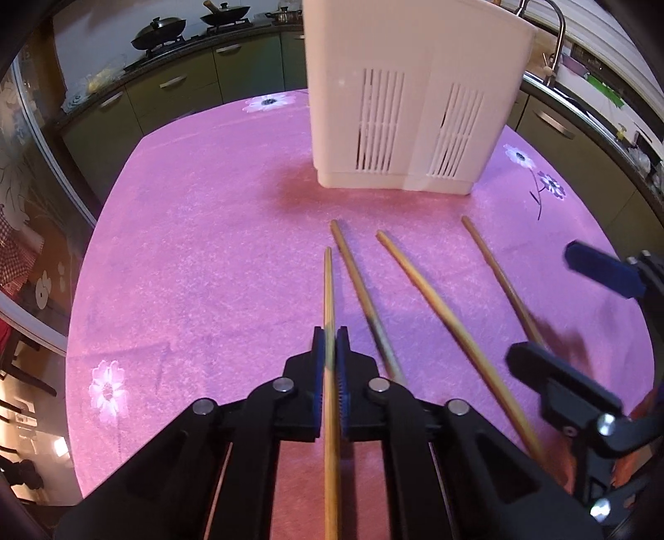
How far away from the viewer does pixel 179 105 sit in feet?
3.06

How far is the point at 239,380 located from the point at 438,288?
0.12m

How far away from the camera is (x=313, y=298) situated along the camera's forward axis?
142 mm

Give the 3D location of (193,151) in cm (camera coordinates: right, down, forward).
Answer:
(-15.0, -13.4, 23.1)

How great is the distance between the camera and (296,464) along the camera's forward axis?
0.10 metres

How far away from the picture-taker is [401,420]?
0.204 feet

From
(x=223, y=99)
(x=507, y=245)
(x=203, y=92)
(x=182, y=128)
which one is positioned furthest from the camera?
(x=223, y=99)

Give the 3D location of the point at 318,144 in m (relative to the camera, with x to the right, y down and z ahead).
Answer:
(-0.007, -0.085, 0.155)

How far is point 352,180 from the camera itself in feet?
0.60

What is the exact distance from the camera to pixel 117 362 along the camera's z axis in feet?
0.38

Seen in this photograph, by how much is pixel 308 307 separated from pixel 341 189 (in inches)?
3.85

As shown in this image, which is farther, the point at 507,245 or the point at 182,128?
the point at 182,128

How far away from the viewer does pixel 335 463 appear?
94 millimetres

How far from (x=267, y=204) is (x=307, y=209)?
31 millimetres

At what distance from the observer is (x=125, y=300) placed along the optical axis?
13.8 centimetres

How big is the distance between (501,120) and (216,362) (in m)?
0.23

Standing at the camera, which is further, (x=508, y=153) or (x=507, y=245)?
(x=508, y=153)
